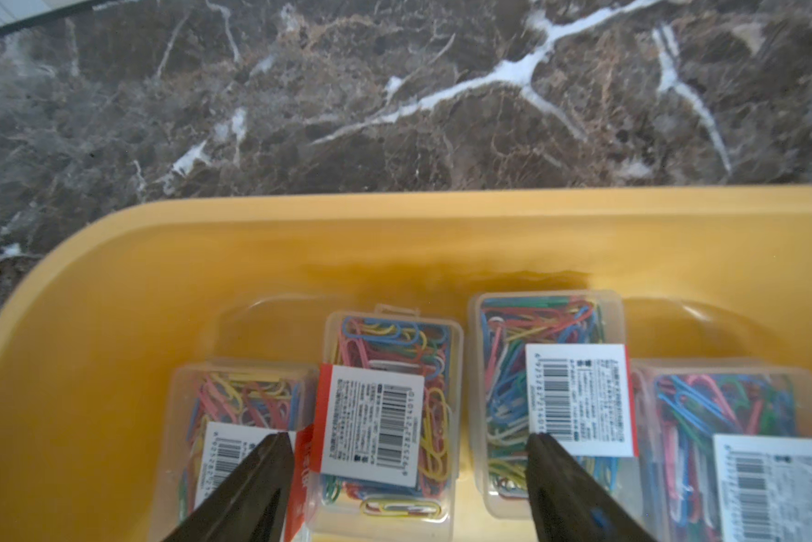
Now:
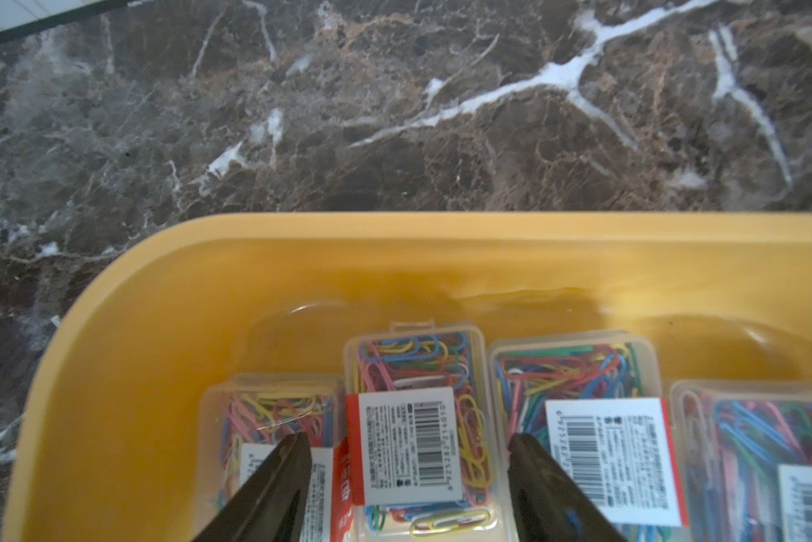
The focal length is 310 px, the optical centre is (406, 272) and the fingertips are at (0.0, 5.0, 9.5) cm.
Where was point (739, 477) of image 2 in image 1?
[679, 448]
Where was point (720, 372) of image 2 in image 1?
[664, 350]
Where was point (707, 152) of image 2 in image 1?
[653, 143]
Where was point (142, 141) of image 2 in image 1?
[106, 141]
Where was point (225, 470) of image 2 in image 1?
[191, 450]
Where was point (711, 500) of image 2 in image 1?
[654, 472]
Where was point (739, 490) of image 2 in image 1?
[679, 460]
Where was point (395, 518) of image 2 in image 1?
[349, 493]
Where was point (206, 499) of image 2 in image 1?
[168, 475]
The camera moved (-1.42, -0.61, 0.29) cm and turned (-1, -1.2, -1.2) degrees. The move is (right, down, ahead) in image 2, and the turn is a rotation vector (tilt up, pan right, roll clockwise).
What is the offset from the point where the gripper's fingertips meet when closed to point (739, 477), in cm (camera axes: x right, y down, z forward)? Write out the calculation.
Same point in image 1: (679, 448)
Lens distortion: small
Corrected for the turn = (679, 448) rotated by (1, 1.2, 1.2) degrees = (684, 450)
Shift in x = 684 − 739 = -55 px
Pixels from centre = 684 − 406 = 278 px
Depth = (focal length × move right − pixels from centre × move ahead) / shift = (310 × (-1.42) − 278 × 0.29) / (-55) = (-440.2 − 80.62) / (-55) = -520.82 / (-55) = 9.5 cm
Right of the camera ≈ 10.2 cm
Down from the camera ≈ 5.9 cm
Offset = (right, down, depth) − fingertips = (10.2, 5.9, 9.5) − (0.0, 5.0, 9.5) = (10.2, 0.9, 0.0) cm
Between the fingers? no
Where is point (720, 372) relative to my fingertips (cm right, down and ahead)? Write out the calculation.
Same point in image 1: (664, 350)
Lens distortion: small
Corrected for the turn = (664, 350) rotated by (1, 1.2, 1.2) degrees = (672, 351)
Shift in x = 672 − 720 = -48 px
Pixels from centre = 672 − 406 = 266 px
Depth = (focal length × move right − pixels from centre × move ahead) / shift = (310 × (-1.42) − 266 × 0.29) / (-48) = (-440.2 − 77.14) / (-48) = -517.34 / (-48) = 10.8 cm
Right of the camera ≈ 11.0 cm
Down from the camera ≈ 3.2 cm
Offset = (right, down, depth) − fingertips = (11.0, 3.2, 10.8) − (0.0, 5.0, 9.5) = (11.0, -1.8, 1.3) cm
Between the fingers? no
